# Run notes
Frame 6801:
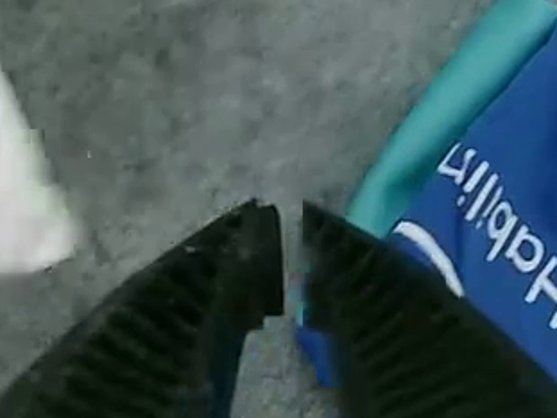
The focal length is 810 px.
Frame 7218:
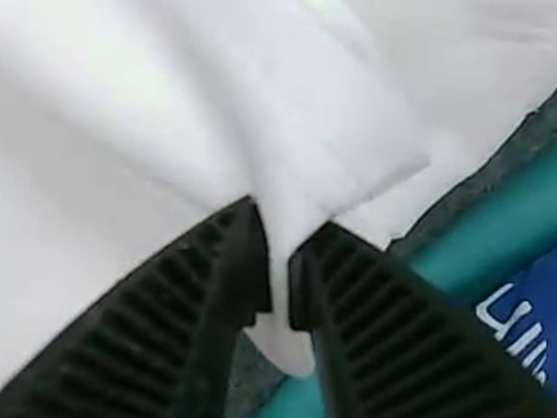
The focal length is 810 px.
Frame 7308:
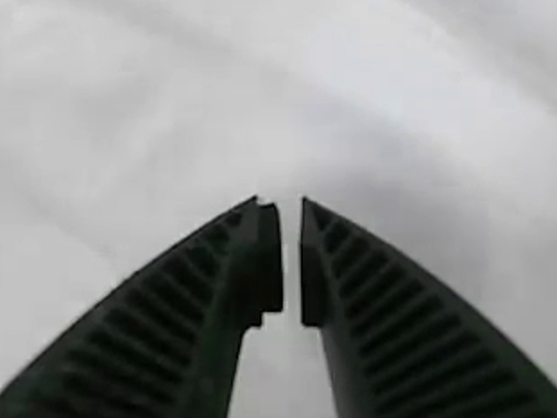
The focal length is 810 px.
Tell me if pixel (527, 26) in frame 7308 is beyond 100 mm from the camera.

yes

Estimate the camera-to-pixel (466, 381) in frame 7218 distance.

Roughly 95 mm.

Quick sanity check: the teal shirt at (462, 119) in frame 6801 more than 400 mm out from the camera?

no

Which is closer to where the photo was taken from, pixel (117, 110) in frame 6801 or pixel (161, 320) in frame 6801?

Pixel (161, 320) in frame 6801 is closer to the camera.

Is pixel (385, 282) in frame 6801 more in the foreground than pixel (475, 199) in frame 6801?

yes

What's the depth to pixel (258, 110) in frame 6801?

I'd say 266 mm.

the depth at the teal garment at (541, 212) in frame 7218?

It's 207 mm away.

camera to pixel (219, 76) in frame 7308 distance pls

Pixel (219, 76) in frame 7308 sits about 139 mm away.

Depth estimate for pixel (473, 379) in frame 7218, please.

Pixel (473, 379) in frame 7218 sits about 95 mm away.

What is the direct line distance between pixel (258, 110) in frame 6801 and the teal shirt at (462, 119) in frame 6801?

Around 70 mm.

